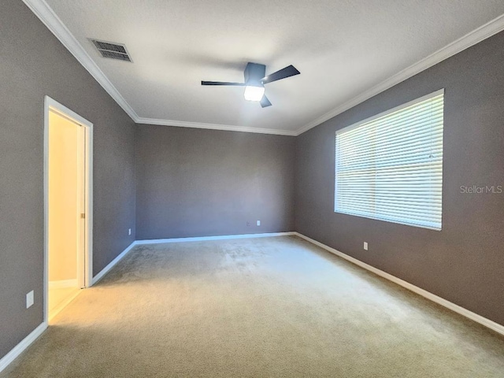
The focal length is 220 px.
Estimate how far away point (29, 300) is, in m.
1.82
